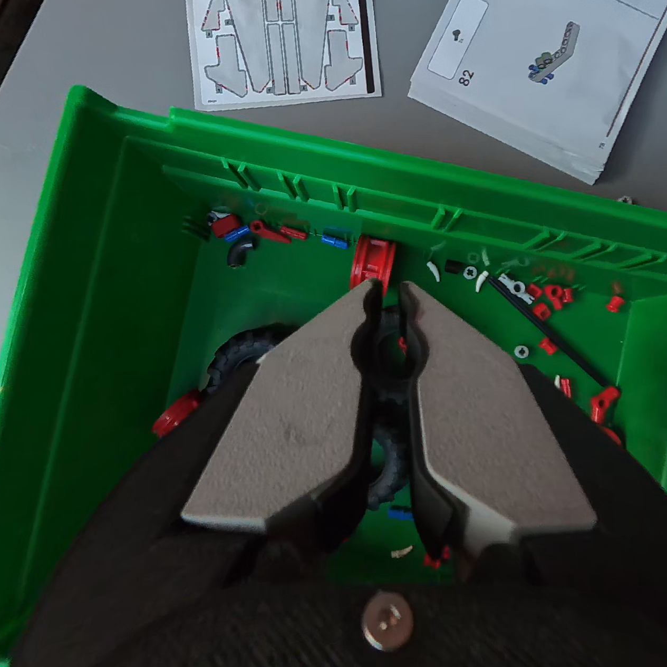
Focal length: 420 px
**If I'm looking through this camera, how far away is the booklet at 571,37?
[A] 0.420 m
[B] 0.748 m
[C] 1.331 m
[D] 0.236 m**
D

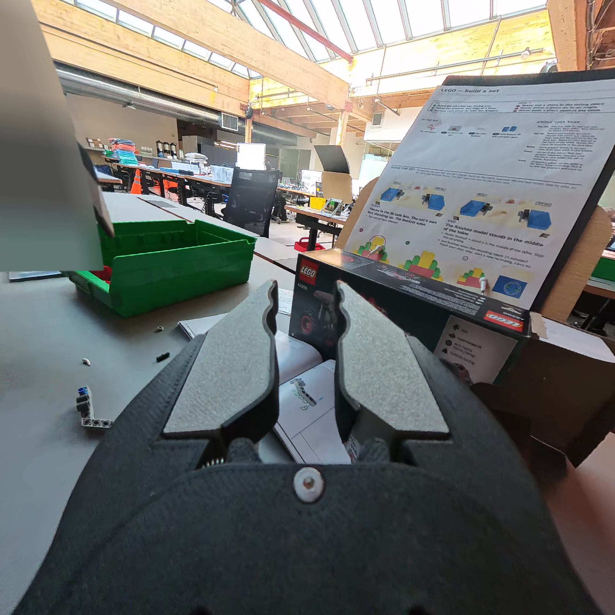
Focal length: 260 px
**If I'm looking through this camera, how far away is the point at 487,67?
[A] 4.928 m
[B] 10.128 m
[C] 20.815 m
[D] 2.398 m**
A

